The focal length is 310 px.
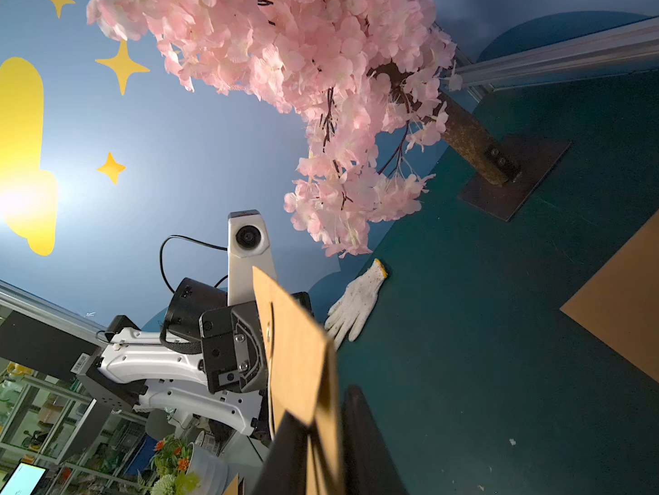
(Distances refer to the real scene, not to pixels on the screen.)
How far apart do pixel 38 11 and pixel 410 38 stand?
71.6cm

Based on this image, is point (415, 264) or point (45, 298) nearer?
point (415, 264)

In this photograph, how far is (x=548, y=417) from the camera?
1.115ft

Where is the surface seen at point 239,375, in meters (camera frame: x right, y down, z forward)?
(-0.078, 0.102, 0.266)

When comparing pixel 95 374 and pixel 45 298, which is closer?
pixel 95 374

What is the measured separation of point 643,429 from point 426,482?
0.240 m

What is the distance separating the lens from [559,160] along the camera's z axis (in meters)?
0.479

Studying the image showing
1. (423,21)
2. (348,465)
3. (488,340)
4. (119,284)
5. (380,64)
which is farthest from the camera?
(119,284)

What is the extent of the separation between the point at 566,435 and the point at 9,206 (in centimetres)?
105.0

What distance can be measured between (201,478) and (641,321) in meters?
0.950

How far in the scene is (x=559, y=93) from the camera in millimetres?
545

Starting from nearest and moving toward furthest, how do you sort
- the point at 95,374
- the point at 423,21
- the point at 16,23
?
the point at 423,21, the point at 95,374, the point at 16,23

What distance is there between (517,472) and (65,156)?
36.85 inches

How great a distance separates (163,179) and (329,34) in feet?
1.730

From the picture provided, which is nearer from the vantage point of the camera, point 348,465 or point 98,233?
point 348,465

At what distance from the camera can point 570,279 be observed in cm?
38.6

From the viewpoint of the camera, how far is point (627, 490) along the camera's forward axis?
0.273 m

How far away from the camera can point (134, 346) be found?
0.468 metres

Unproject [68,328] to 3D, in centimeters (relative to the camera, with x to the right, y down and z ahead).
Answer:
(-66.4, 18.9, 76.2)

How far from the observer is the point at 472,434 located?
39.4cm

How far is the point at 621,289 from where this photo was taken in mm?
339

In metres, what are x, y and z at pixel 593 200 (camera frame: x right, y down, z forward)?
(0.345, -0.058, 0.409)

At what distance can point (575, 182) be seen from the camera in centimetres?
44.1
